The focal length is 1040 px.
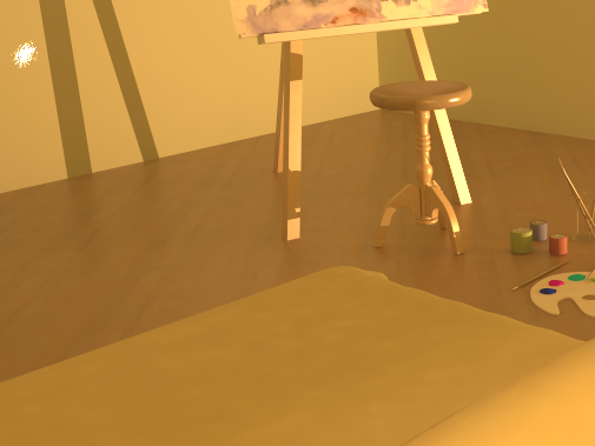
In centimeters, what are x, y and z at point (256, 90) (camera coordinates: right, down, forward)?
(-22, -71, 558)

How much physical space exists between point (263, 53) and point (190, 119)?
22.0 inches

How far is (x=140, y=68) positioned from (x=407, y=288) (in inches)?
133

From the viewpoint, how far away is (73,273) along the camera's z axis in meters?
3.65

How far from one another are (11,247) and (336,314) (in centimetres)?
235

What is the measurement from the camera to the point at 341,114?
19.6ft

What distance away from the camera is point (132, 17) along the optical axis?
5057 mm

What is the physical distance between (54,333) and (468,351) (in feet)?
5.62

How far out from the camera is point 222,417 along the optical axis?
158cm

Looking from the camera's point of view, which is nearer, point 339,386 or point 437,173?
point 339,386

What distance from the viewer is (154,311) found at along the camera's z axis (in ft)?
10.6

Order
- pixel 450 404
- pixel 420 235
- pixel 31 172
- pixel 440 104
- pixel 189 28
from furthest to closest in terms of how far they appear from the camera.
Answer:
pixel 189 28, pixel 31 172, pixel 420 235, pixel 440 104, pixel 450 404

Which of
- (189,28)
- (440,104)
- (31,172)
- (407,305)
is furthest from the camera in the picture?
(189,28)

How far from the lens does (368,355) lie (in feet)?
5.73

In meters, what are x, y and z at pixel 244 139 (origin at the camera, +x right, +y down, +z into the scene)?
(-0.28, -0.44, 5.58)

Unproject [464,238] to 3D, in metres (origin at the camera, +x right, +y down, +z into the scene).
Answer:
(0.59, 0.06, 3.68)

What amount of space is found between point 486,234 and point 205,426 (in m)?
2.29

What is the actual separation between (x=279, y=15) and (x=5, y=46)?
5.16 ft

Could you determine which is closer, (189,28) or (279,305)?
(279,305)

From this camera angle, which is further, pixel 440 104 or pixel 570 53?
pixel 570 53

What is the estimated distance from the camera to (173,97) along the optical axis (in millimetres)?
5280

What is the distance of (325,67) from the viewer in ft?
19.2

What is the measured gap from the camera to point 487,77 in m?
5.45
